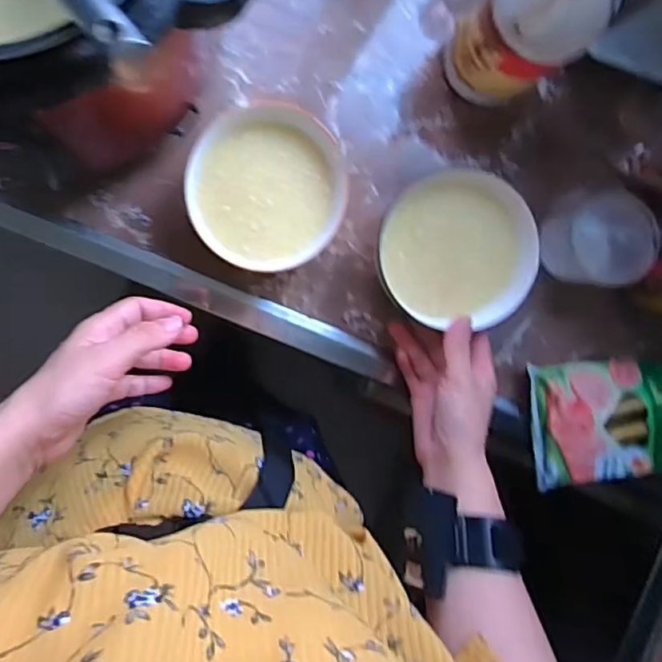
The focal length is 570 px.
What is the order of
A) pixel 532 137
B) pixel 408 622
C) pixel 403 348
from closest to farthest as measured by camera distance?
pixel 408 622, pixel 403 348, pixel 532 137

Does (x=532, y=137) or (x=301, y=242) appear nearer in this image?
(x=301, y=242)

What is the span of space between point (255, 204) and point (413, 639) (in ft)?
1.10

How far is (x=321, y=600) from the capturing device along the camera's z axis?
0.988ft

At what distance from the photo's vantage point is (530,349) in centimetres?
59.7

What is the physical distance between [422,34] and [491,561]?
0.46 meters

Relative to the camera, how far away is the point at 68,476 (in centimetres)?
39.6

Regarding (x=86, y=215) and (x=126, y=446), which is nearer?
(x=126, y=446)

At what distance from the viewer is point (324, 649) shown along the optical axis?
0.877 feet

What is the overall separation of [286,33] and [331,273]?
23.6 centimetres

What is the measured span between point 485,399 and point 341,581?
0.20m

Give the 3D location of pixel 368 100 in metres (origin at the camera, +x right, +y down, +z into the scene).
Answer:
(0.030, -0.227, 0.547)

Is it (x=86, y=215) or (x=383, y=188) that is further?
(x=383, y=188)

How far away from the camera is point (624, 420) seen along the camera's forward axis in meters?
0.59

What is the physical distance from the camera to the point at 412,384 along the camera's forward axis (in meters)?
0.54

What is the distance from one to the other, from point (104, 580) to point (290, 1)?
0.52 meters

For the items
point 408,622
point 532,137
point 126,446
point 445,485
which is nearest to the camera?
point 408,622

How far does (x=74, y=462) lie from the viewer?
40.5cm

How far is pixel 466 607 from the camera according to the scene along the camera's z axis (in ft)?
1.35

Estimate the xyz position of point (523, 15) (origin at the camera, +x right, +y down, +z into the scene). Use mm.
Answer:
(138, -240, 439)

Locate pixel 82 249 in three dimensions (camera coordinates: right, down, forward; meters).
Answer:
(-0.246, -0.081, 0.514)

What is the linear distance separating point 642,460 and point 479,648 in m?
0.29

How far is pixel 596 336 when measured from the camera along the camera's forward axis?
2.043 feet
